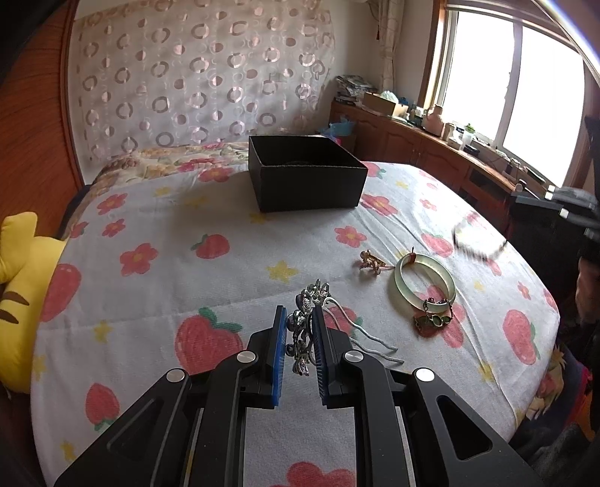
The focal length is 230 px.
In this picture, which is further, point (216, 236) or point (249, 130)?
point (249, 130)

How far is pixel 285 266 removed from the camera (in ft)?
0.667

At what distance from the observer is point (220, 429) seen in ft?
0.149

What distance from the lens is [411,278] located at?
0.688ft

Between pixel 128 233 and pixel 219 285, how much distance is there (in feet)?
0.465

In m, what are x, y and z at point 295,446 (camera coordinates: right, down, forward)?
(-0.003, 0.111, 0.100)

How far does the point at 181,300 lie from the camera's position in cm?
16.3

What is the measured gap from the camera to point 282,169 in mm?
225

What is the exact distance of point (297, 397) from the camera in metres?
0.124

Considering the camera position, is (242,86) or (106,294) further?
(242,86)

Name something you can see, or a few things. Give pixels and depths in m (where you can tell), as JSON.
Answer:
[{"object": "pale green bangle", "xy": [424, 287]}, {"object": "cluttered wooden cabinet", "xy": [431, 146], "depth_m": 1.206}, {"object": "silver jewelled hair comb", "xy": [304, 330], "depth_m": 0.116}, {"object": "small gold ornament", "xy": [369, 260], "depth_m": 0.213}, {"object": "yellow plush toy", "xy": [19, 270]}, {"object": "green stone pendant", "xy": [435, 320], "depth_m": 0.172}]

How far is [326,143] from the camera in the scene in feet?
1.093

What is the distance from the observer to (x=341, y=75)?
5.712 feet

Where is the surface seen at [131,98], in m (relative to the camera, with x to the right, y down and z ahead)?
(-1.344, -1.252, 1.146)

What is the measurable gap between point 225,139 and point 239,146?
0.810 m

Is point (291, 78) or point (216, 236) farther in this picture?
point (291, 78)

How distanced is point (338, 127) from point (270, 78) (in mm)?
748

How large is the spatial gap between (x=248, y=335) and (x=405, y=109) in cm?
202.2
